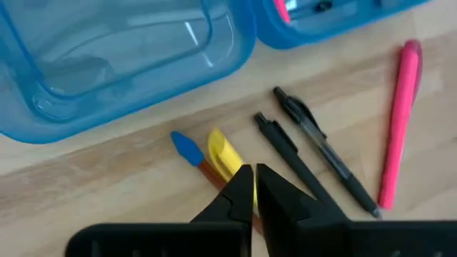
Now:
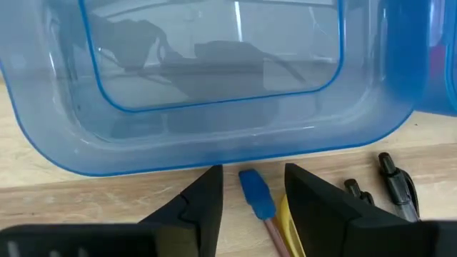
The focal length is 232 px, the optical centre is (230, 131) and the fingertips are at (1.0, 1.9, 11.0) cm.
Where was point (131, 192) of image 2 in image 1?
[88, 161]
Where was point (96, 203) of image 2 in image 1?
[64, 175]
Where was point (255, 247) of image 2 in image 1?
[196, 185]
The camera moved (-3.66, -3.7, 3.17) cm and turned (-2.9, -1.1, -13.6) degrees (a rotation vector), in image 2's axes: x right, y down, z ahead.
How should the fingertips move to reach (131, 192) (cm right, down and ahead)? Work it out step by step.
In image 1: (88, 161)
Lens distortion: small
With the camera's turn undone = (88, 161) rotated by (2.9, 1.1, 13.6) degrees = (93, 116)
Disparity in y = 116 - 192 = -76 px
Pixels from centre = 116 - 131 = -15 px
Depth = (focal length * move down - pixels from centre * move ahead) / disparity = (232 * (-3.7) - (-15) * 3.17) / (-76) = (-858.4 - (-47.55)) / (-76) = -810.85 / (-76) = 10.7 cm
Right of the camera = (x - centre x) * depth / focal length = (131 - 230) * 10.7 / 232 = -4.6 cm
Down from the camera = (y - centre y) * depth / focal length = (192 - 131) * 10.7 / 232 = 2.8 cm
Offset = (right, down, depth) - fingertips = (-4.6, 2.8, 10.7) - (1.0, 1.9, 11.0) = (-5.6, 0.9, -0.3) cm
If I closed now, would that point be between the fingertips? no
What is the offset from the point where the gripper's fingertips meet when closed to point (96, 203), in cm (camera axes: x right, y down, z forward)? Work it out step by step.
In image 1: (64, 175)
Lens distortion: small
With the camera's turn undone = (64, 175) rotated by (2.9, 1.1, 13.6) degrees = (67, 124)
Disparity in y = 124 - 203 = -79 px
Pixels from centre = 124 - 131 = -7 px
Depth = (focal length * move down - pixels from centre * move ahead) / disparity = (232 * (-3.7) - (-7) * 3.17) / (-79) = (-858.4 - (-22.19)) / (-79) = -836.21 / (-79) = 10.6 cm
Right of the camera = (x - centre x) * depth / focal length = (96 - 230) * 10.6 / 232 = -6.1 cm
Down from the camera = (y - centre y) * depth / focal length = (203 - 131) * 10.6 / 232 = 3.3 cm
Offset = (right, down, depth) - fingertips = (-6.1, 3.3, 10.6) - (1.0, 1.9, 11.0) = (-7.1, 1.4, -0.4) cm
If I closed now, would that point be between the fingertips? no
